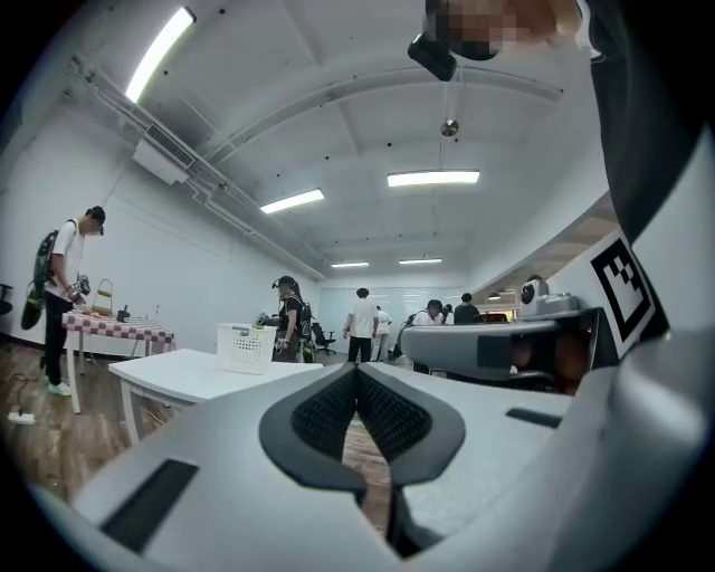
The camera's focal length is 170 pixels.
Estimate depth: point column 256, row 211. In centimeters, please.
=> about 332.2 cm
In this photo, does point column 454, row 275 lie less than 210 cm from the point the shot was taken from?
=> nope
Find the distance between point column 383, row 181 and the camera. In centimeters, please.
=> about 287.1 cm
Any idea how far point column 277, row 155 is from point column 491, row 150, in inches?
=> about 135.7 in
